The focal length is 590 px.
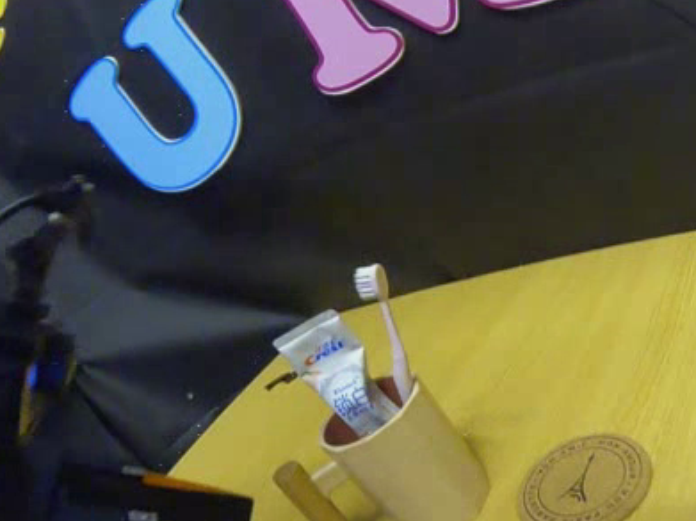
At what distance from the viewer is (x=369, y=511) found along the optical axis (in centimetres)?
40.7

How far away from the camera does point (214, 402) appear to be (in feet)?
3.723

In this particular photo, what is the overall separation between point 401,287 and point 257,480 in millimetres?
371

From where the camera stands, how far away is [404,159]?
25.86 inches

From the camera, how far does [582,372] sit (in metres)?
0.415

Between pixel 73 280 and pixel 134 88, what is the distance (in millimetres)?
587

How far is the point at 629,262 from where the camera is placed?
0.554m

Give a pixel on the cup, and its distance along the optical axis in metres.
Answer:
(415,468), 0.323 metres

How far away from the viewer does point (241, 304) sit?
1005 mm

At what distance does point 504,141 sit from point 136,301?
30.73 inches

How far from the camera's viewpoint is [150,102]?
0.751 m

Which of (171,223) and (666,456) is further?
(171,223)

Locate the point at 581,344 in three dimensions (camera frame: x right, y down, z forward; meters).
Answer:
(0.200, 0.079, 0.459)

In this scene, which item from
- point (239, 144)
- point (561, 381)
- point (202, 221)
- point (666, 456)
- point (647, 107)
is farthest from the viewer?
point (202, 221)

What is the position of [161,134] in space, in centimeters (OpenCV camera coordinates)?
(-28.0, -21.7, 78.5)

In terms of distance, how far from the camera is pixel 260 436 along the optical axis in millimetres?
687

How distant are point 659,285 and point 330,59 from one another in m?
0.437

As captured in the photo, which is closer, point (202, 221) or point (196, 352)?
point (202, 221)
